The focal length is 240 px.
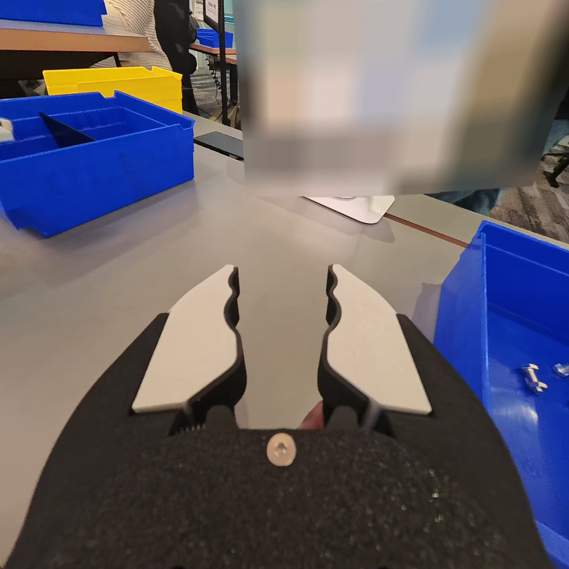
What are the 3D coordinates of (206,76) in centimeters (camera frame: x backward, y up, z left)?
(-423.8, 369.1, 139.2)

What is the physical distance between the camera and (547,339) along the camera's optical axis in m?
0.314

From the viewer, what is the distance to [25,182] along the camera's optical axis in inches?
10.78

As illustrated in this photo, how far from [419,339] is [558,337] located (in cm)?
40.2

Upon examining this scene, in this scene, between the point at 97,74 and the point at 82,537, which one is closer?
the point at 82,537

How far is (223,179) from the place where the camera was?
0.500 meters

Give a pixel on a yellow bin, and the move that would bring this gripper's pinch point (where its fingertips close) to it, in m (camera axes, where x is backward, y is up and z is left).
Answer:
[113, 81], offset (-0.372, 0.429, 0.368)

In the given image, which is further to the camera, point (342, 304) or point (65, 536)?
point (342, 304)

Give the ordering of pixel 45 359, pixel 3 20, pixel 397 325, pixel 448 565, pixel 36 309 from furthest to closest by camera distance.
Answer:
pixel 3 20, pixel 36 309, pixel 45 359, pixel 397 325, pixel 448 565

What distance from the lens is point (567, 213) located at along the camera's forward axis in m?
2.440

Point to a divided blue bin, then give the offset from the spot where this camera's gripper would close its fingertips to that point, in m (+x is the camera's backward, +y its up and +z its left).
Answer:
(92, 160), offset (-0.172, 0.155, 0.253)

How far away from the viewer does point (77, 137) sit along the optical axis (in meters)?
0.374

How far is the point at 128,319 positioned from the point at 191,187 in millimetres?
302

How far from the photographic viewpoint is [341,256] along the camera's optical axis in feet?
1.245

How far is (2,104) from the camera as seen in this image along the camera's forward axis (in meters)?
0.359

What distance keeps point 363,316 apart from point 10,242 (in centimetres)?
44.9

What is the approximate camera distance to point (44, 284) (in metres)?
0.275

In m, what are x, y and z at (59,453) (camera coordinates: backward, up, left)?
(-0.052, -0.037, 0.049)

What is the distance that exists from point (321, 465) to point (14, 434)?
266 millimetres
